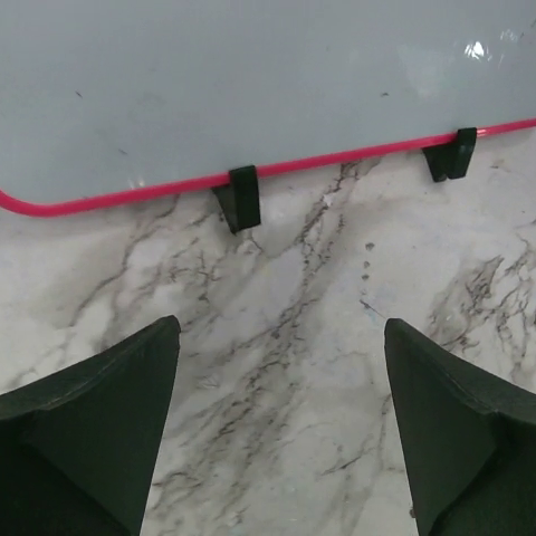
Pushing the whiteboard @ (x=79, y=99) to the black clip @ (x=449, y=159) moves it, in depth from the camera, farther
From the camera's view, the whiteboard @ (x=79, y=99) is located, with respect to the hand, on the left.
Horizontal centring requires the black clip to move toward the left.
